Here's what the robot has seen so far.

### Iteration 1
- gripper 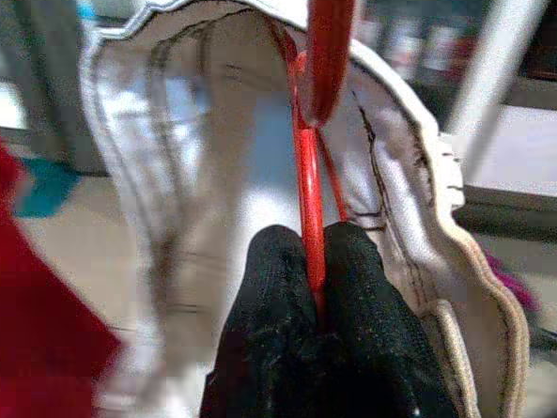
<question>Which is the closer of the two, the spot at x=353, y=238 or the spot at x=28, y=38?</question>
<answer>The spot at x=353, y=238.</answer>
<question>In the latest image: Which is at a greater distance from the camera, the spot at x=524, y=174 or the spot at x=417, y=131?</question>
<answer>The spot at x=524, y=174.</answer>

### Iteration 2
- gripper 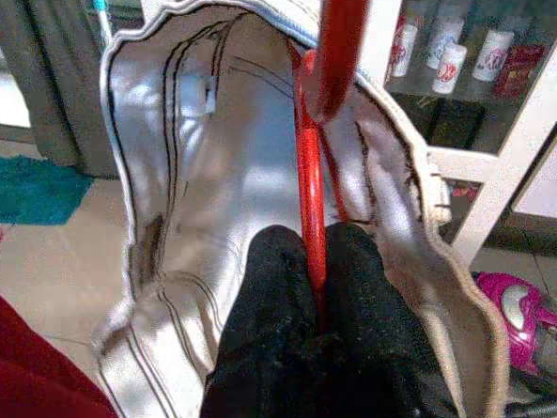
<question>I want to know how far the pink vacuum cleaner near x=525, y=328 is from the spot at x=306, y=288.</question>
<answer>87.9 cm.</answer>
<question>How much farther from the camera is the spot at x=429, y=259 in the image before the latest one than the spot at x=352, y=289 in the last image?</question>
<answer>2.3 cm.</answer>
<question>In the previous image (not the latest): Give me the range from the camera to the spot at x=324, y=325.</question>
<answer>6.8 cm.</answer>
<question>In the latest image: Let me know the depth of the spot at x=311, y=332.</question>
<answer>6.4 cm.</answer>
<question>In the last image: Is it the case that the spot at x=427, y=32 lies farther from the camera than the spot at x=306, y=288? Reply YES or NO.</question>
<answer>YES.</answer>
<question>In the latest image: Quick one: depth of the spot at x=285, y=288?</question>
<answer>6.8 cm.</answer>
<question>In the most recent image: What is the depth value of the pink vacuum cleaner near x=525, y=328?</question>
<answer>76.0 cm.</answer>
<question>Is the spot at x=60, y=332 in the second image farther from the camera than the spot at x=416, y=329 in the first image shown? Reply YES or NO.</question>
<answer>YES.</answer>
